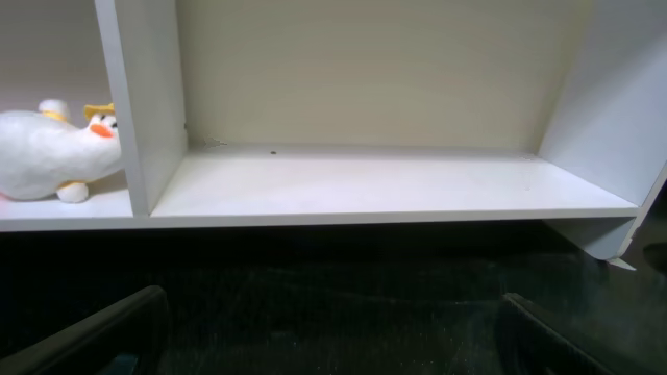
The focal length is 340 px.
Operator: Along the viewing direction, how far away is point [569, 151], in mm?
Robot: Close to 488 millimeters.
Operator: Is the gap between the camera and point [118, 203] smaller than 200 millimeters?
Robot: No.
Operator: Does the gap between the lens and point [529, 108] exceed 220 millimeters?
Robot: Yes.
